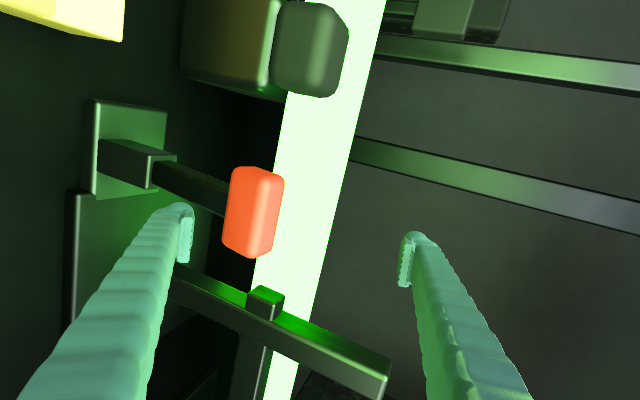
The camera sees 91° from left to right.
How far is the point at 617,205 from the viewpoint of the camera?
0.828 m

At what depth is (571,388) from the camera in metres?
1.698

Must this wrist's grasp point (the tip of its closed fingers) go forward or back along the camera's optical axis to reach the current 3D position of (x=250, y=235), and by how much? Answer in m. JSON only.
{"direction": "back", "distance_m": 0.056}

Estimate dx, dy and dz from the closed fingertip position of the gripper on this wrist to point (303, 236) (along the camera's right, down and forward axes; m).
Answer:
(-0.002, 0.010, 0.123)

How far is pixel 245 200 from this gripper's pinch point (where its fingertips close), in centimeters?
7.8

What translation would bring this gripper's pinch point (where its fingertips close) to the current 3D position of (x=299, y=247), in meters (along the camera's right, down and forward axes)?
(-0.008, 0.025, 0.126)

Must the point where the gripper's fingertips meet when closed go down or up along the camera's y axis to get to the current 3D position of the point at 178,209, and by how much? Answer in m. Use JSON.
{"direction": "up", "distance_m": 0.031}

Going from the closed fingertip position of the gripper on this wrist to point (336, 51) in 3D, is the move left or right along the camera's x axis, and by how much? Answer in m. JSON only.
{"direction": "right", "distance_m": 0.038}

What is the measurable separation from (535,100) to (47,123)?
189.8 centimetres

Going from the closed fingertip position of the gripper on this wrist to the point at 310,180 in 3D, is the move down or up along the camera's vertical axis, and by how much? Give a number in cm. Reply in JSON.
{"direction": "up", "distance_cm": 6.4}

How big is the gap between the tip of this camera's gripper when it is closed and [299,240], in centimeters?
12.5

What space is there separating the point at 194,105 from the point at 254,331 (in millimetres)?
322

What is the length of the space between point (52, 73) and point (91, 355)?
32.3 cm

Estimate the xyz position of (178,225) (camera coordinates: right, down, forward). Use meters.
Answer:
(-0.110, 0.020, 0.245)

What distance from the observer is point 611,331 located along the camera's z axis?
5.237 feet

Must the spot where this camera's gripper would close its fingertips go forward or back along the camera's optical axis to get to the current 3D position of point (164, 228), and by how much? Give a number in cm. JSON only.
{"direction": "back", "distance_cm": 8.4}

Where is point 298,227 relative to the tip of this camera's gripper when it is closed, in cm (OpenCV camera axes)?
(-0.8, -0.3, 11.9)

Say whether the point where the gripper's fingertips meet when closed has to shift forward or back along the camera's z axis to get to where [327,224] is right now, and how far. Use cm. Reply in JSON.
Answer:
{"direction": "forward", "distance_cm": 14.0}

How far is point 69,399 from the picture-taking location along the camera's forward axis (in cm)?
6.6

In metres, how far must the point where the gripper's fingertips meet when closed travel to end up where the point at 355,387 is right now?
0.176
